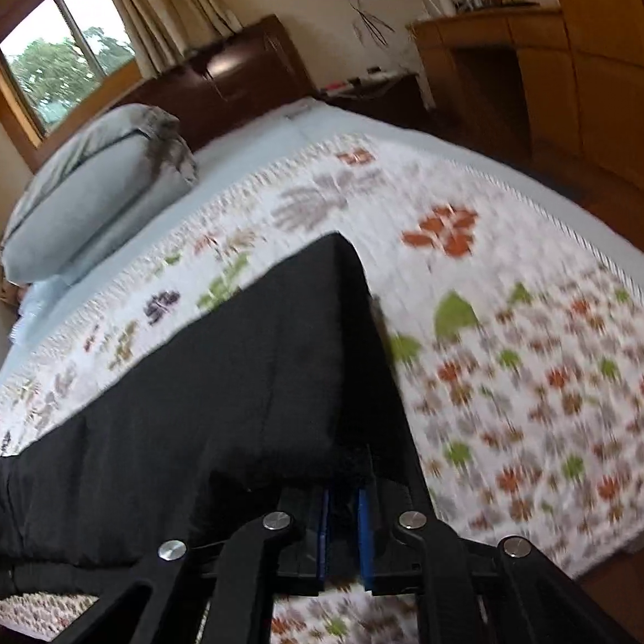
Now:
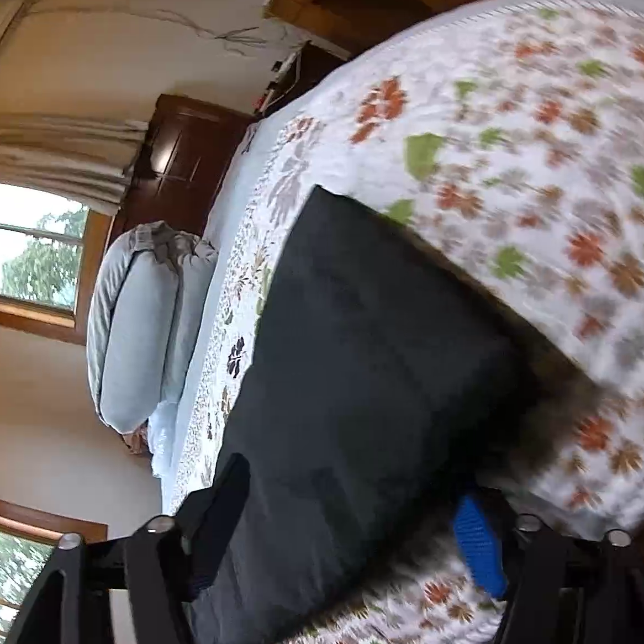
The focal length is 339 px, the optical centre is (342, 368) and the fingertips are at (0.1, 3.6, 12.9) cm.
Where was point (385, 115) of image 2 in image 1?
[444, 243]
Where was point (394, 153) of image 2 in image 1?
[431, 292]
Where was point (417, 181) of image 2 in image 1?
[434, 336]
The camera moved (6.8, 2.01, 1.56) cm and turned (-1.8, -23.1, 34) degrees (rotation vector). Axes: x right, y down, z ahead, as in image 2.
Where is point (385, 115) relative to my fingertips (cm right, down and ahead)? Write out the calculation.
Same point in image 1: (444, 243)
Lens distortion: large, but it has little effect on this depth
Without the rotation = (444, 243) rotated by (1.8, 23.1, -34) degrees = (497, 121)
Parallax in x = 497 - 385 = 112 px
Pixels from centre = 497 - 342 = 155 px
Depth = (focal length × move right - pixels from centre × move ahead) / parallax = (339 × 6.8 - 155 × 1.56) / 112 = (2305.2 - 241.8) / 112 = 2063.4 / 112 = 18.4 cm
Right of the camera ≈ 2.9 cm
Down from the camera ≈ -17.3 cm
Offset = (right, down, depth) - fingertips = (2.9, -17.3, 18.4) - (0.1, 3.6, 12.9) = (2.8, -20.9, 5.5) cm
Would the fingertips close on that exact spot? no
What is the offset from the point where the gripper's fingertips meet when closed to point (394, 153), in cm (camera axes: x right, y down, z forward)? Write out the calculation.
Same point in image 1: (431, 292)
Lens distortion: large, but it has little effect on this depth
Without the rotation = (431, 292) rotated by (1.8, 23.1, -34) degrees = (517, 178)
Parallax in x = 517 - 394 = 123 px
Pixels from centre = 517 - 342 = 175 px
Depth = (focal length × move right - pixels from centre × move ahead) / parallax = (339 × 6.8 - 175 × 1.56) / 123 = (2305.2 - 273) / 123 = 2032.2 / 123 = 16.5 cm
Right of the camera ≈ 3.0 cm
Down from the camera ≈ -12.3 cm
Offset = (right, down, depth) - fingertips = (3.0, -12.3, 16.5) - (0.1, 3.6, 12.9) = (2.9, -15.9, 3.6) cm
Would the fingertips close on that exact spot? no
